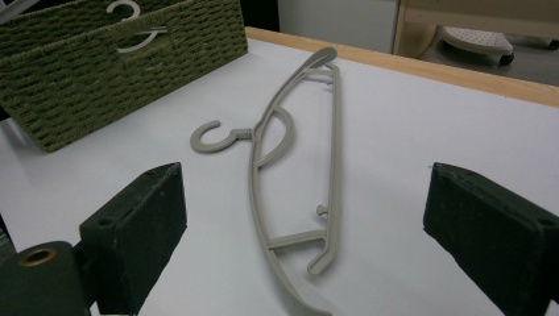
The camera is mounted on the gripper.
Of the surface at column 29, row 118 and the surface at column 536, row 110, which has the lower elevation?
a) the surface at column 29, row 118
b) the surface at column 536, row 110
b
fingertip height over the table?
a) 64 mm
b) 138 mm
b
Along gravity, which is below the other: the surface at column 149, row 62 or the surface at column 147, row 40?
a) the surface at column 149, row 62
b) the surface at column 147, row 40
a
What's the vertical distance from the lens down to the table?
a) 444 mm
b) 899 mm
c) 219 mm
c
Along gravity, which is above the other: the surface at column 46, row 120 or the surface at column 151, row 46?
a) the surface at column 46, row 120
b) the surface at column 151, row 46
b
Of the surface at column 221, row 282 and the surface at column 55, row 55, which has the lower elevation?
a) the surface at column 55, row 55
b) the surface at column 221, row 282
b
